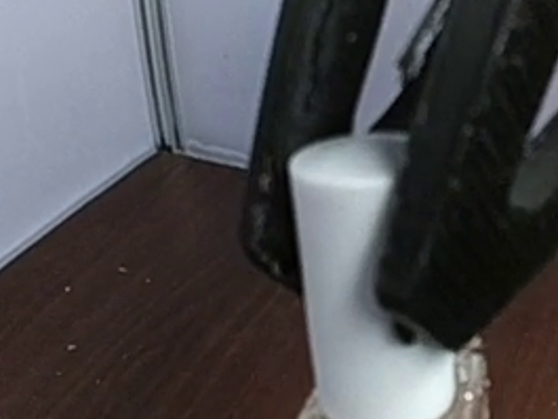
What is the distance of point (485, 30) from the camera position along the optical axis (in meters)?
0.059

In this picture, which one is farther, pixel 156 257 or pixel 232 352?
pixel 156 257

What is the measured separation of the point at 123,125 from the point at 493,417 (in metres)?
0.592

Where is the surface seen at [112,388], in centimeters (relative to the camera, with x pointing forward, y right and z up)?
(56.0, -13.9, -14.3)

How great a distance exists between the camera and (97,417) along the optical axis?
0.534 m

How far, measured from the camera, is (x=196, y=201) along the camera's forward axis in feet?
2.624

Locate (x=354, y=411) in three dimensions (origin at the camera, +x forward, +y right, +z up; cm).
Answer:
(7.5, 0.8, -2.2)

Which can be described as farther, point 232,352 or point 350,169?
point 232,352

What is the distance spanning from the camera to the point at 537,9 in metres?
0.058

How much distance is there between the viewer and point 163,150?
953mm

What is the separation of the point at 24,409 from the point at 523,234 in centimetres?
55.7

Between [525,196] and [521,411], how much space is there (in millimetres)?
469

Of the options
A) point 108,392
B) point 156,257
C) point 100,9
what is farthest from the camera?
point 100,9

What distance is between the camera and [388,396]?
0.073 m

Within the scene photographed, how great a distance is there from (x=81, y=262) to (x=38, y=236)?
0.085 metres

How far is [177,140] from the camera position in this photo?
95.0cm

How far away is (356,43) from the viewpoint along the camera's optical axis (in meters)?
0.078

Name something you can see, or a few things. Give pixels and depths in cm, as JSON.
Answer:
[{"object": "white cap", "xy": [367, 291], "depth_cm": 6.9}]
